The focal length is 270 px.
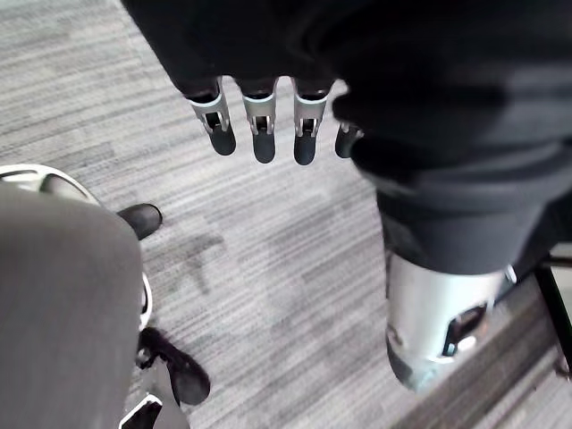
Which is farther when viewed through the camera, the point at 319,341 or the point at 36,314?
the point at 319,341

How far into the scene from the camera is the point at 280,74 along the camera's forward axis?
89 mm

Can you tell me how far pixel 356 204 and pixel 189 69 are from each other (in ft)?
1.990

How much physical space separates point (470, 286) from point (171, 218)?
0.566 m

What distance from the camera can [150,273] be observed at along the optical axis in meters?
0.537

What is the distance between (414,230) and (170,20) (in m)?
0.085

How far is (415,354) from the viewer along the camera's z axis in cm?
9.2

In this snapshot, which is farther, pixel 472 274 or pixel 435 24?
pixel 472 274

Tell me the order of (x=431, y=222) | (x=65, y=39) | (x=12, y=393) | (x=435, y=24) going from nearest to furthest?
(x=435, y=24)
(x=431, y=222)
(x=12, y=393)
(x=65, y=39)

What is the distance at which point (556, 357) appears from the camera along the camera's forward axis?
30.81 inches

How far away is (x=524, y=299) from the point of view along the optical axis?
2.543ft

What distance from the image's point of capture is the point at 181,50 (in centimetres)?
8.4

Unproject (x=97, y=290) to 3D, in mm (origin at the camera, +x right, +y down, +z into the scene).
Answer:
(-101, 36, 140)

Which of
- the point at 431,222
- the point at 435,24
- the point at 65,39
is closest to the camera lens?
the point at 435,24

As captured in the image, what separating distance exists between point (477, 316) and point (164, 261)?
0.563 m

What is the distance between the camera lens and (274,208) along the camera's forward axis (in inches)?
24.18

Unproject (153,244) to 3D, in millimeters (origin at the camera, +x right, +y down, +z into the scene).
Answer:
(-281, 44, 541)

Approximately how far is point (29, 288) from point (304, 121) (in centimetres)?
15.3

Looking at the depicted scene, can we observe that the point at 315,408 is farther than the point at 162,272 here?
Yes

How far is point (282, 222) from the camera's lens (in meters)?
0.616

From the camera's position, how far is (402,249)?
77 mm

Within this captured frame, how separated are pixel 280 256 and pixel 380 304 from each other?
27.5 cm

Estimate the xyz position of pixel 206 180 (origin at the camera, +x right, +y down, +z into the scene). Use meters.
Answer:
(-0.187, -0.090, 0.578)
